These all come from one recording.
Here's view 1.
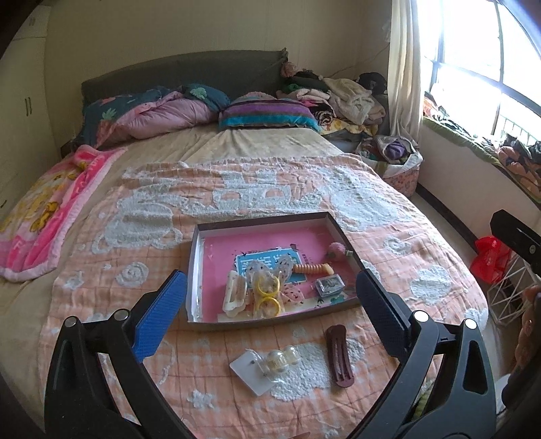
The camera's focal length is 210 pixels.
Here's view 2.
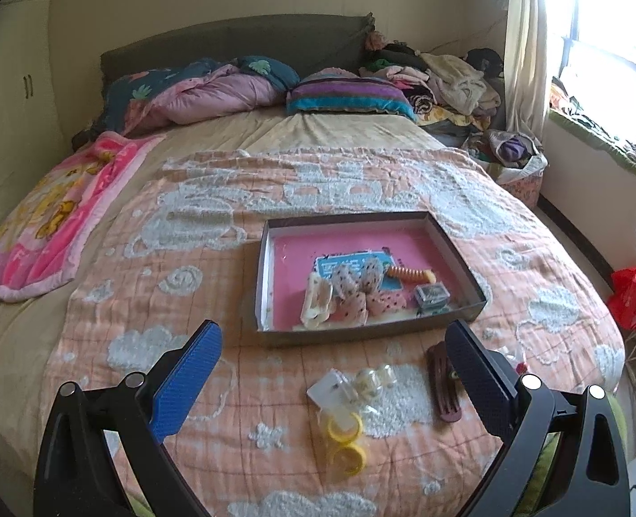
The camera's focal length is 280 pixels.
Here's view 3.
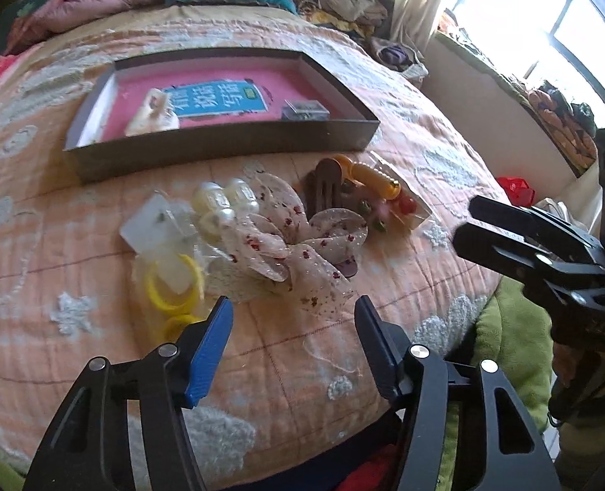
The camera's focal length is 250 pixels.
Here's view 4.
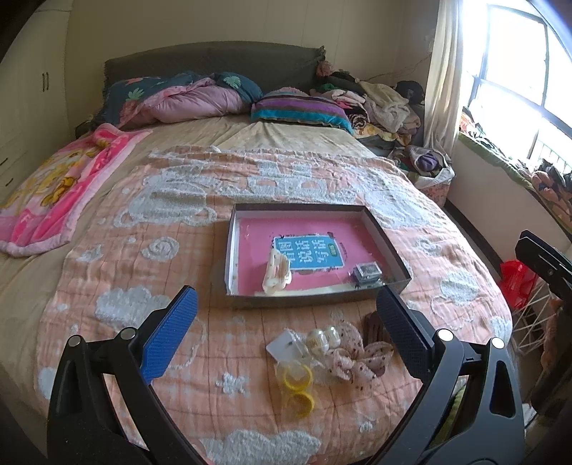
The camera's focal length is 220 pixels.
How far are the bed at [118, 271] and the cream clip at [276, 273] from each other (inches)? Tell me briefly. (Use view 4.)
I'd say 11.4 in.
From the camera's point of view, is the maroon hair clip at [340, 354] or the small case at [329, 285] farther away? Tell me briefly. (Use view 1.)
Farther: the small case
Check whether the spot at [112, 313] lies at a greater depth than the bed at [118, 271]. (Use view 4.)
No
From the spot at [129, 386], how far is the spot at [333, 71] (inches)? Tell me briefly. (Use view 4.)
roughly 90.2 in
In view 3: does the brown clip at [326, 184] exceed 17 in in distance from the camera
No
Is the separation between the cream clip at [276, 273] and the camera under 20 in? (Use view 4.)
Yes
